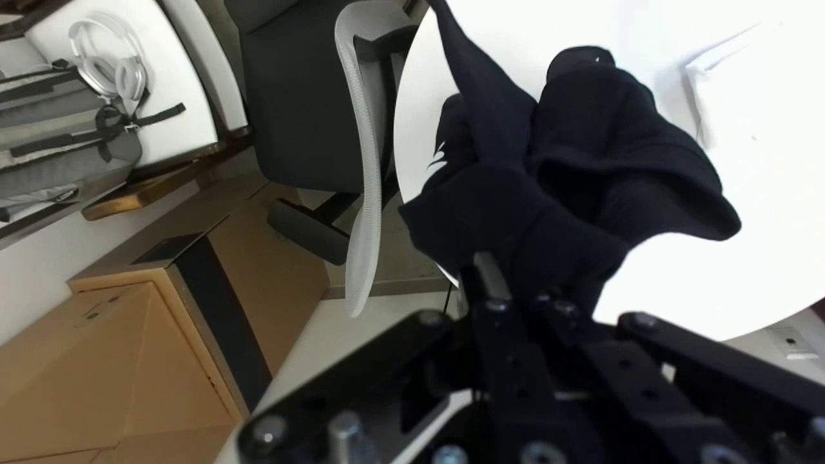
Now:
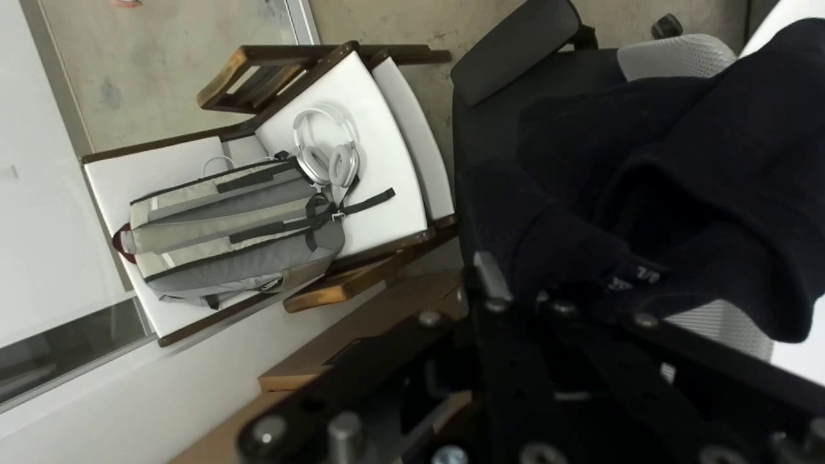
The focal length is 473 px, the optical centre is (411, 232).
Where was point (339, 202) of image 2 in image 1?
[131, 114]
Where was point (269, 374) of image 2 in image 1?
[77, 277]
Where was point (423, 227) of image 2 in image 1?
[214, 139]
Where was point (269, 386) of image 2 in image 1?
[79, 288]
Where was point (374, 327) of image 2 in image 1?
[182, 229]
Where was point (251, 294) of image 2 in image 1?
[45, 206]
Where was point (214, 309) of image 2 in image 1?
[5, 222]
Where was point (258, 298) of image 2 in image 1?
[53, 208]
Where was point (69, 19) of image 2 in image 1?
out of view
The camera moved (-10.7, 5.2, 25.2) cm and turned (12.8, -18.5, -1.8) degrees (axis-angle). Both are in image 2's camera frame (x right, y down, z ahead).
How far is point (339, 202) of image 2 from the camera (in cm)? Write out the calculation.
Same point in image 1: (131, 114)
Lens distortion: small
With the camera's turn undone = (131, 114) rotated by (-12.8, 18.5, 1.8) degrees = (316, 225)
Shift in x = 316 − 339 = -23 px
Pixels from centre = 316 − 411 = -95 px
Depth = (focal length × move right − pixels from centre × move ahead) / shift = (473 × (-10.7) − (-95) × 25.2) / (-23) = (-5061.1 − (-2394)) / (-23) = -2667.1 / (-23) = 116.0 cm
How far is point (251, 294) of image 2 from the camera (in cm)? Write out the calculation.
Same point in image 1: (45, 206)
Lens distortion: small
With the camera's turn undone = (45, 206) rotated by (-12.8, 18.5, 1.8) degrees = (243, 301)
Shift in x = 243 − 251 = -8 px, too small to triangulate
Depth by eye ≈ 116.2 cm
